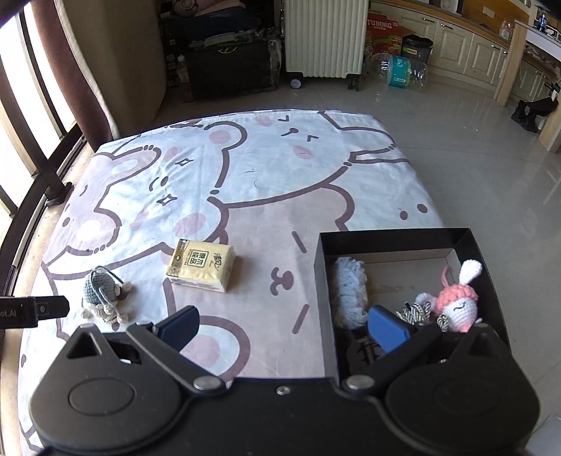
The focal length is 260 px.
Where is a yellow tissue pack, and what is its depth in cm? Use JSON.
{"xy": [201, 265], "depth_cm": 29.4}
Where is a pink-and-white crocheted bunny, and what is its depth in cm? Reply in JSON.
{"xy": [459, 305], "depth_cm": 23.3}
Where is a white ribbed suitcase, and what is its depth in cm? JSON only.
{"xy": [324, 39], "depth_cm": 84.4}
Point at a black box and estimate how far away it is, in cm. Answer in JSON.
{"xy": [326, 291], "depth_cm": 23.4}
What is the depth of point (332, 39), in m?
0.841
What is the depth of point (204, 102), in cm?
97.1
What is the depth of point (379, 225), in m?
0.356
